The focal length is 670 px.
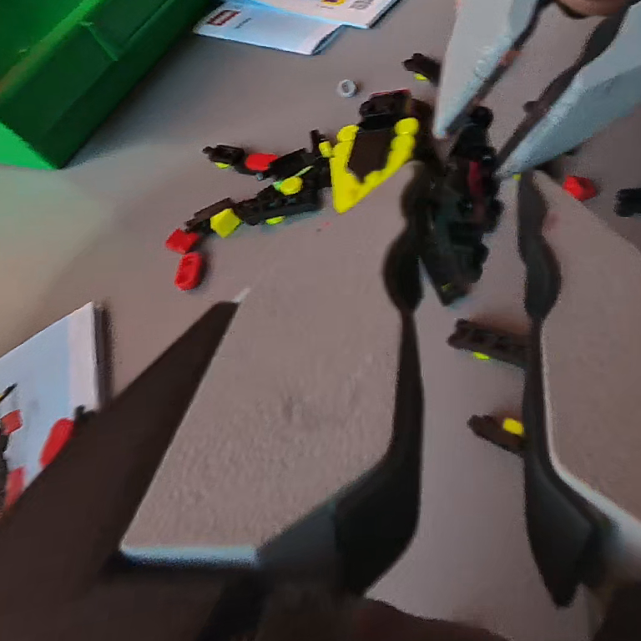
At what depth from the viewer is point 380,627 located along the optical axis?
17.5cm

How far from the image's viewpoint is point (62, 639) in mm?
68

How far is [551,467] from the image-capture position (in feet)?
0.231

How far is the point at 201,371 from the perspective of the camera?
3.57 inches

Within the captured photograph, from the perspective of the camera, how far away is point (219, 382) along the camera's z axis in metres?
0.089

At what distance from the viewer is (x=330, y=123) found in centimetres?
29.7

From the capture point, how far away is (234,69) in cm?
35.7

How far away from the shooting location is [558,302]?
89mm

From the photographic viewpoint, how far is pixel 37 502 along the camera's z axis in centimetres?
8.0
